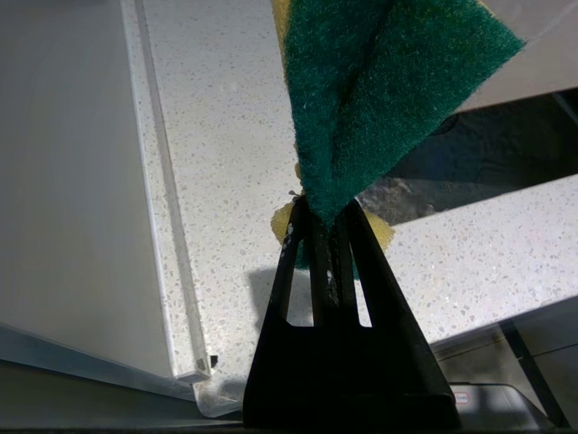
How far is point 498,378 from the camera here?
967 mm

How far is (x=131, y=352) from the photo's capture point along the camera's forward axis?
184mm

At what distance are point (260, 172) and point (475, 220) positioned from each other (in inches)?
7.61

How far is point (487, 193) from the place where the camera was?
35.8 cm

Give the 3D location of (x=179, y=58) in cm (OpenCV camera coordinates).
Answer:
(-12.5, -18.1, 45.2)

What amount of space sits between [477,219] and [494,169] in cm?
7.2

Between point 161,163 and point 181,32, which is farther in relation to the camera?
point 181,32

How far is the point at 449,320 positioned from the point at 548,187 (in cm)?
15.9

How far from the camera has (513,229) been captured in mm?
326

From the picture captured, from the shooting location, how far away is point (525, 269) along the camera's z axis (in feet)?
1.015

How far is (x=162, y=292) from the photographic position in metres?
0.262

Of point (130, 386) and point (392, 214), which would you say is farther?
point (392, 214)

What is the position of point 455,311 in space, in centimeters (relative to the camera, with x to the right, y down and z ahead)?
(12.6, 7.2, 29.5)

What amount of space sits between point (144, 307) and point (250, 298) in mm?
99

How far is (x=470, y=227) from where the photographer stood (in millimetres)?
329

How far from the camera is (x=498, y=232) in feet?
1.067
